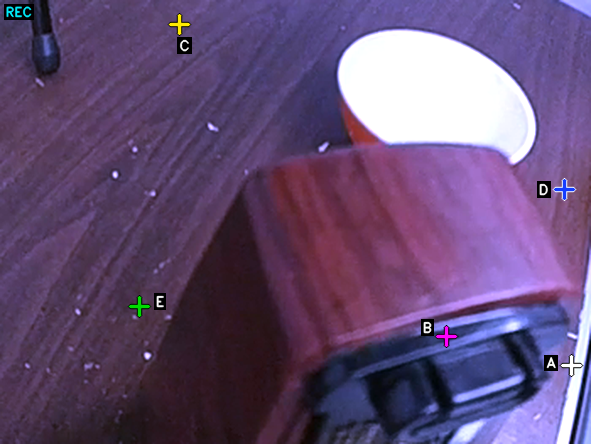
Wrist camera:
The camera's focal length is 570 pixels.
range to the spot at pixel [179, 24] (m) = 0.40
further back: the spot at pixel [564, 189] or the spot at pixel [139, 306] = spot at pixel [564, 189]
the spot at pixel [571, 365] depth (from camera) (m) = 0.28
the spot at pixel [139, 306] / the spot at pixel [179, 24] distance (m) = 0.23
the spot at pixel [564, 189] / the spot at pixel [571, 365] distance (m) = 0.14
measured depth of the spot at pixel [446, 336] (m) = 0.06
